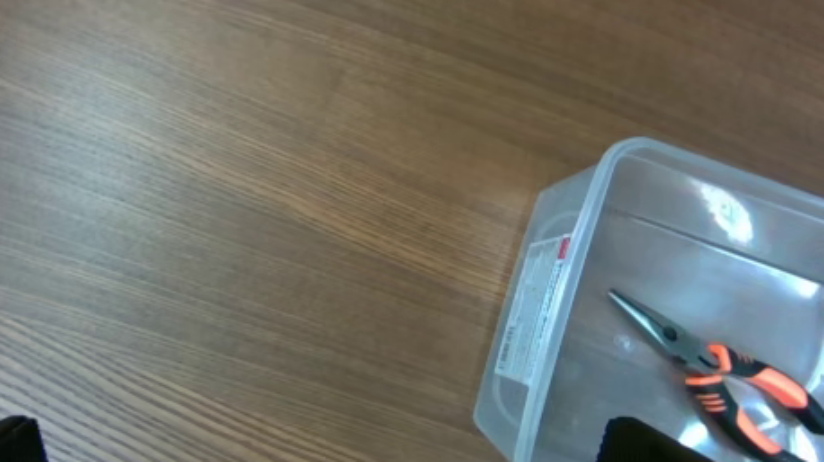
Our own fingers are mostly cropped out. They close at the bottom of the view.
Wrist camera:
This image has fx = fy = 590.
Q: How far forward must the end effector still travel before its fingertips draw even with the orange pliers at (711, 362)?
[a] 227 mm [b] 154 mm
A: [a]
Q: For the next grasp on the orange pliers at (711, 362), shift left or shift right?
[a] right [b] left
A: [a]
